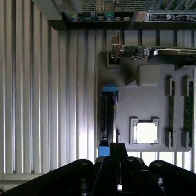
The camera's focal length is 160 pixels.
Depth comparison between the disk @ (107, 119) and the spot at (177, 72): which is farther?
The spot at (177, 72) is the more distant one.
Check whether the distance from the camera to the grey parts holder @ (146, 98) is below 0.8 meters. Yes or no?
yes
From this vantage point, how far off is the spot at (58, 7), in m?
The camera is 0.271 meters from the spot at (58, 7).
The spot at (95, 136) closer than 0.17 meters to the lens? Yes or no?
no
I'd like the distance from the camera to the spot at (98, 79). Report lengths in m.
0.350 meters.
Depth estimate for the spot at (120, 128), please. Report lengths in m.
0.343 meters or so.
